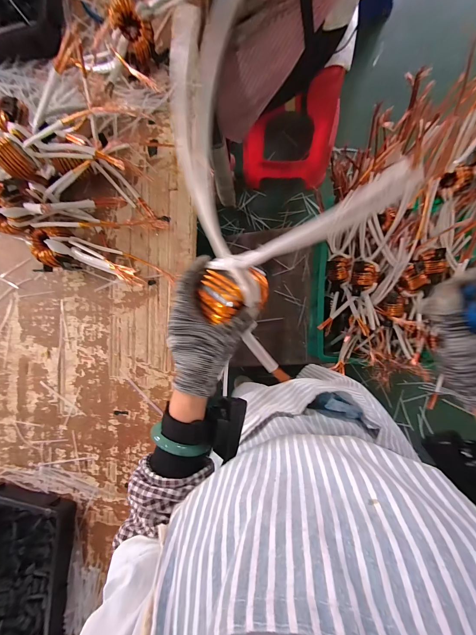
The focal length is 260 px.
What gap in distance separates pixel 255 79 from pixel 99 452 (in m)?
1.03

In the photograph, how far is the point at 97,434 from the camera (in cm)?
51.4

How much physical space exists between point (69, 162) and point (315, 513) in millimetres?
667

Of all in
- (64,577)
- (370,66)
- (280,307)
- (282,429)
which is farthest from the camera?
(370,66)

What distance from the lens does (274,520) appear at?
0.15 m

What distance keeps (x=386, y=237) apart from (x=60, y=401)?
3.177 ft

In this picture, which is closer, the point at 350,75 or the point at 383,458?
the point at 383,458

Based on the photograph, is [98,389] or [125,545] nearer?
[125,545]

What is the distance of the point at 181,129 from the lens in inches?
21.91

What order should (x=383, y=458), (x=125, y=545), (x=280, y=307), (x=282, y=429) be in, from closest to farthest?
(x=383, y=458) < (x=125, y=545) < (x=282, y=429) < (x=280, y=307)

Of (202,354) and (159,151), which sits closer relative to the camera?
(202,354)

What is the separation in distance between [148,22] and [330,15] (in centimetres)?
46.2

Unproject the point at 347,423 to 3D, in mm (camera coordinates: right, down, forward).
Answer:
(143, 147, 342)

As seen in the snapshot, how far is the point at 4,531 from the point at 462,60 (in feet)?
9.12

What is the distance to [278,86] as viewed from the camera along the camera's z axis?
0.80 metres

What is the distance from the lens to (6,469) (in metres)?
0.55

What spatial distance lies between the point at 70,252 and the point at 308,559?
605mm

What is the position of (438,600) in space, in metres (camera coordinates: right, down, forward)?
(0.088, 0.126, 0.109)

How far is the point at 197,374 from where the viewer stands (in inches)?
10.22

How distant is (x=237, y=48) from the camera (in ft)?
2.41

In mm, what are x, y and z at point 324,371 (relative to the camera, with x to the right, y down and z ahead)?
(207, 142, 643)

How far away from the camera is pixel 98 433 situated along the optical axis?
514 millimetres

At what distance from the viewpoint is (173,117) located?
56.3cm
